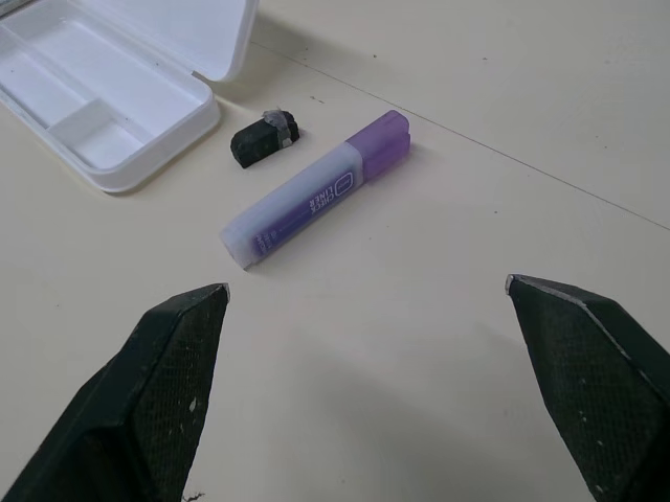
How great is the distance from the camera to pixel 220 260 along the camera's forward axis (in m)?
0.204

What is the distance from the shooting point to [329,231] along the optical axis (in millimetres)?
210

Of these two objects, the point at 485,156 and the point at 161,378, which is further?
the point at 485,156

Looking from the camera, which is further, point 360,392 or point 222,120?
point 222,120

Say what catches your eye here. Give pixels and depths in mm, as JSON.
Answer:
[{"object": "purple-capped marker", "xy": [314, 189], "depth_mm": 197}]

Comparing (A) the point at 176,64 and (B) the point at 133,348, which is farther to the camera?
(A) the point at 176,64

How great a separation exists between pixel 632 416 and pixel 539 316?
0.093 feet

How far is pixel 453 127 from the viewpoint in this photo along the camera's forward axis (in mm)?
245

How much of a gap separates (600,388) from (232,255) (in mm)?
156

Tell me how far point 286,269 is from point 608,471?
0.152 meters

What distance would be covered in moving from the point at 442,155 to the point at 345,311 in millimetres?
112

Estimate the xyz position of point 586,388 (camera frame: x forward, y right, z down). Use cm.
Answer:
(7.1, 4.5, 2.4)

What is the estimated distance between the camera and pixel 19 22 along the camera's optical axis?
321 millimetres

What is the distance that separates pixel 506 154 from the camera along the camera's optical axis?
9.18 inches

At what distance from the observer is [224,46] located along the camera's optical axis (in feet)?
0.779

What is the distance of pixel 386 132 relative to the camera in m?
0.212

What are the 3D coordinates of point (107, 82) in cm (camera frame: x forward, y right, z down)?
(27.6, -15.3, -11.8)

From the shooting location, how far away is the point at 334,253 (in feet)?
0.665
